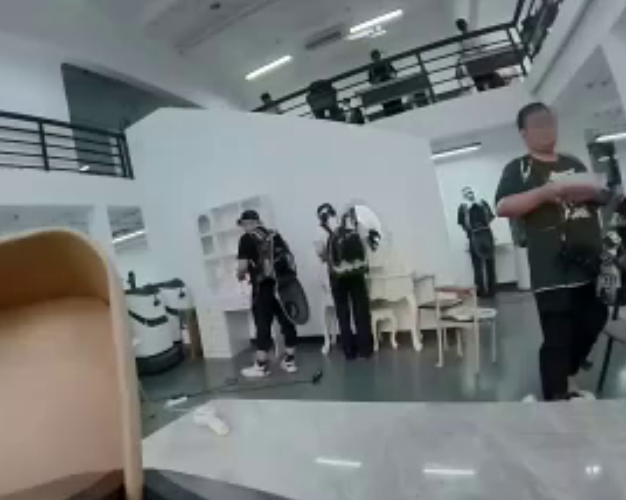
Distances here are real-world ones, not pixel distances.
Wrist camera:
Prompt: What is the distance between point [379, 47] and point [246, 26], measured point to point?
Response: About 240 cm, straight-line.

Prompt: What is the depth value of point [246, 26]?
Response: About 634 cm from the camera.

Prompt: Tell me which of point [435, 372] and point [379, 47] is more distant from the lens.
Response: That's point [379, 47].

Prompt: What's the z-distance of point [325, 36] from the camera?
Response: Estimated at 650 cm.

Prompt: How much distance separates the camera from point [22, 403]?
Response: Looks like 11 cm.

